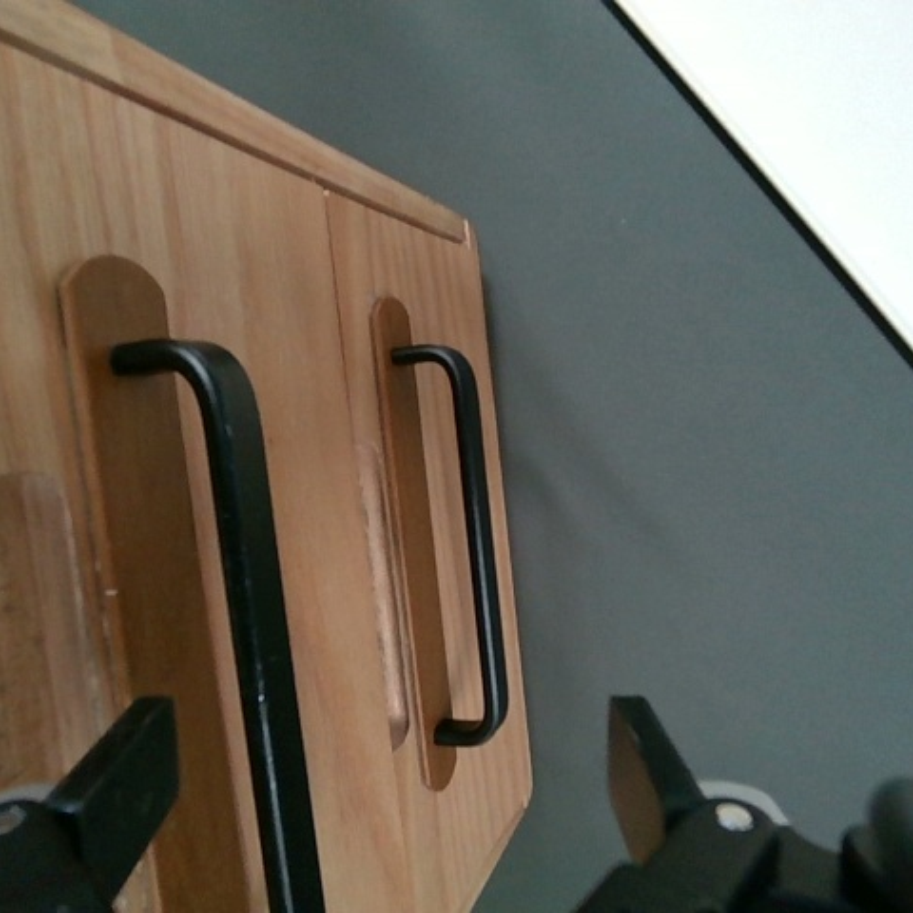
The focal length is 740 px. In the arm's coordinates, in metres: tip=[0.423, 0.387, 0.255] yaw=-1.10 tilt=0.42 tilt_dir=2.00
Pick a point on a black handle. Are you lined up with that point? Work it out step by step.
Black handle: pixel (463, 733)
Going straight down, the gripper lands at: (620, 502)
Error right in the picture ≈ -0.040 m
Error up in the picture ≈ -0.078 m
Picture right, in the arm's axes = (cos(yaw), sin(yaw)) = (cos(-1.10), sin(-1.10)) = (0.454, -0.891)
Picture up, in the arm's axes = (-sin(yaw), cos(yaw)) = (0.891, 0.454)
Move = error right * picture right + error up * picture up = -0.040 * (0.454, -0.891) + (-0.078) * (0.891, 0.454) = (-0.088, 0.000) m
New position = tip + move = (0.423, 0.387) + (-0.088, 0.000) = (0.335, 0.387) m
Length of the move = sqrt((-0.088)^2 + 0.000^2) = 0.088 m
Lined up (within 0.02 m)? 0.088 >= 0.02, so no
